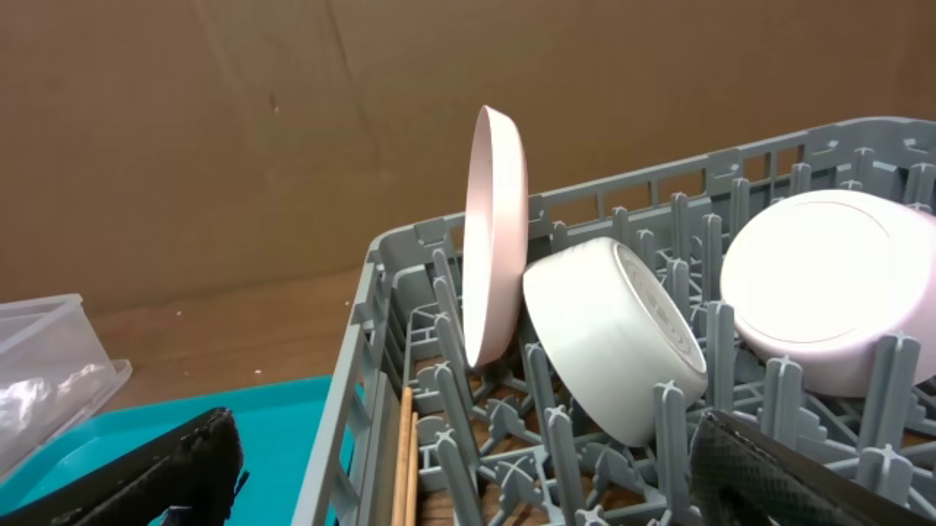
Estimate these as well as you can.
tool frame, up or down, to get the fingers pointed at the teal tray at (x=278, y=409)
down
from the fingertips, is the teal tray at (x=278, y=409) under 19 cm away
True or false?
false
